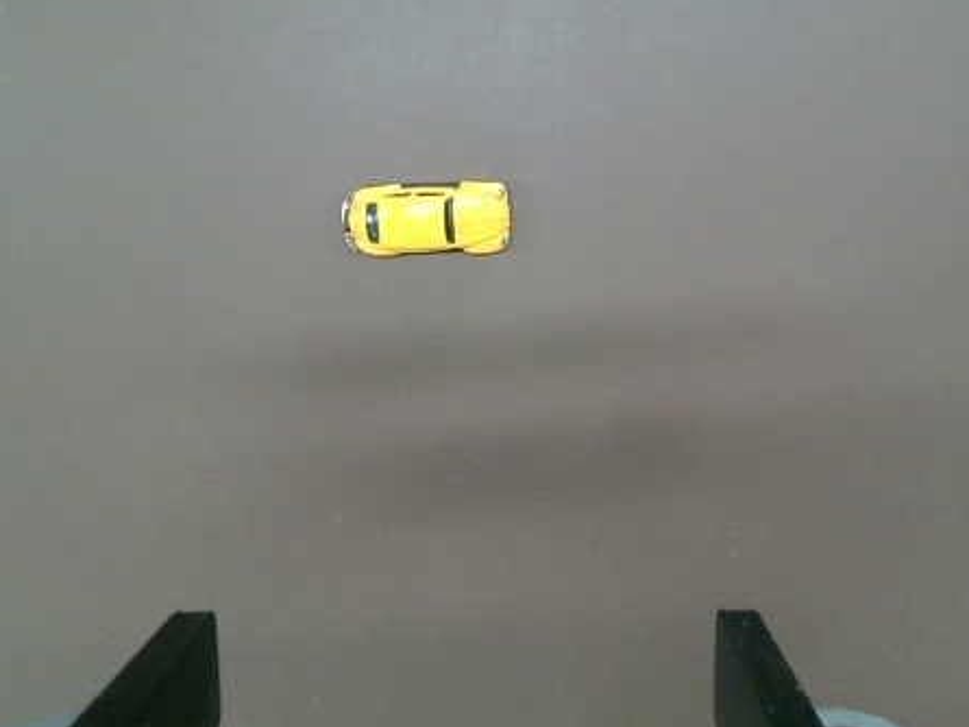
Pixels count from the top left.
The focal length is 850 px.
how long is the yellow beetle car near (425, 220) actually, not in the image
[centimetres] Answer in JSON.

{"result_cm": 10.9}

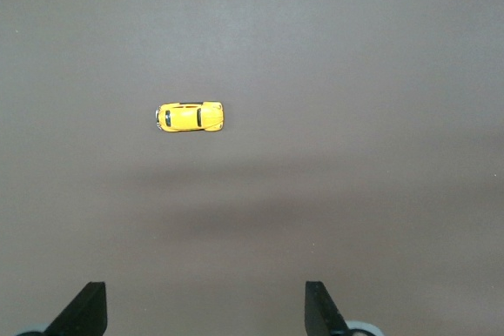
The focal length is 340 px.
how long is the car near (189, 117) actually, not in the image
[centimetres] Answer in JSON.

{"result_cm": 10.9}

